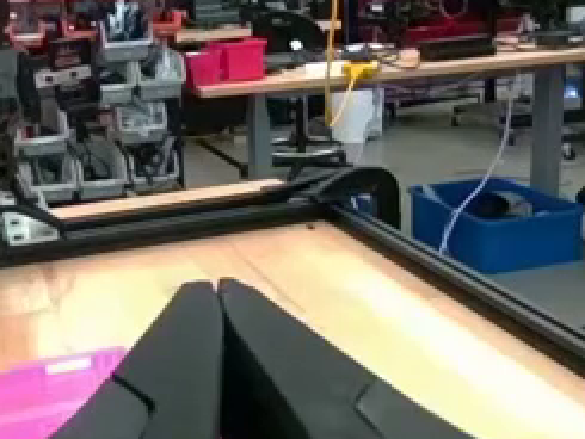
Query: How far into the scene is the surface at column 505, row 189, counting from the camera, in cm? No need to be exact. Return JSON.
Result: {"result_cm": 286}
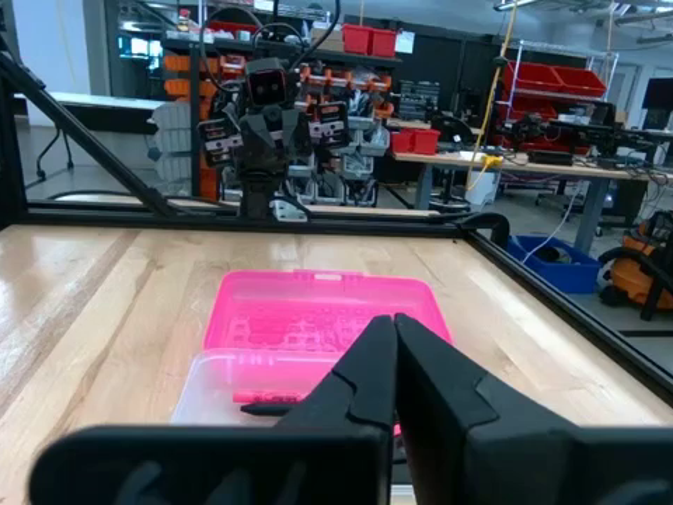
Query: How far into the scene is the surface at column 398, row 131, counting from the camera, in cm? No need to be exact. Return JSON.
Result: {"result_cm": 223}
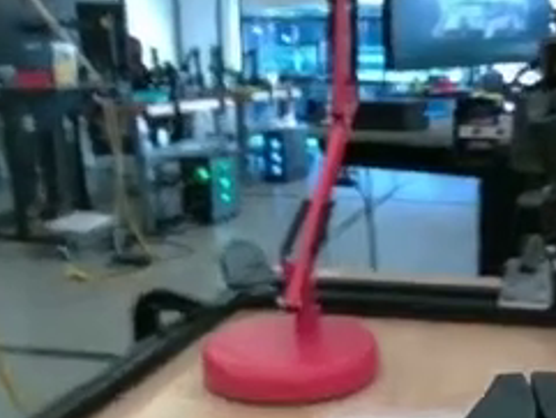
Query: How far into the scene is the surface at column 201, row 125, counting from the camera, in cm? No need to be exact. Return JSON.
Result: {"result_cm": 573}
